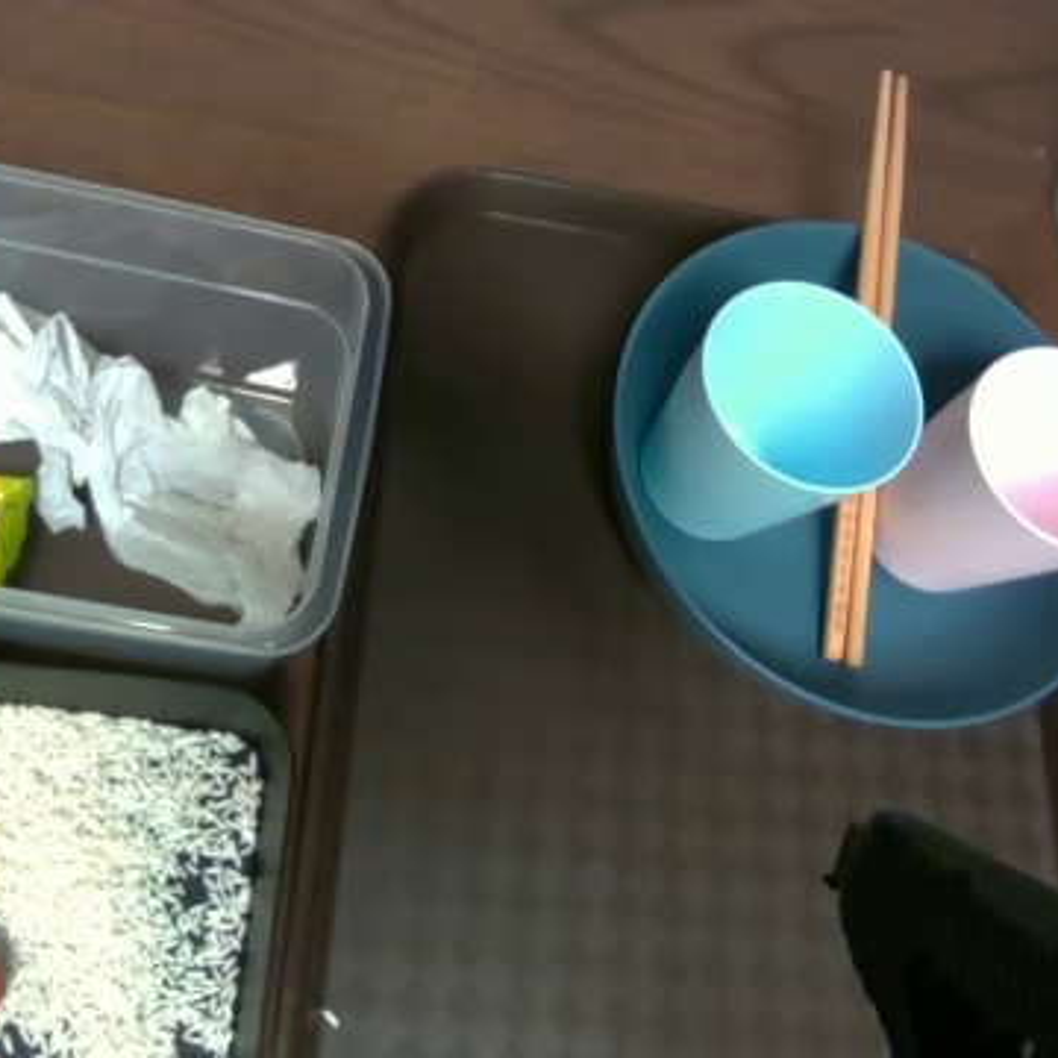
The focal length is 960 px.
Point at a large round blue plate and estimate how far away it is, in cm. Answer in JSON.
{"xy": [974, 650], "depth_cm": 36.1}
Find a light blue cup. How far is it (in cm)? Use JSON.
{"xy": [789, 421], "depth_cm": 36.0}
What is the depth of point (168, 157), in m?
0.412
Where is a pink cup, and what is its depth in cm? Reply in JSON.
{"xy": [1038, 489], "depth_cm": 35.8}
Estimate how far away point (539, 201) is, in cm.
41.9
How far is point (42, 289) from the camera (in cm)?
32.8
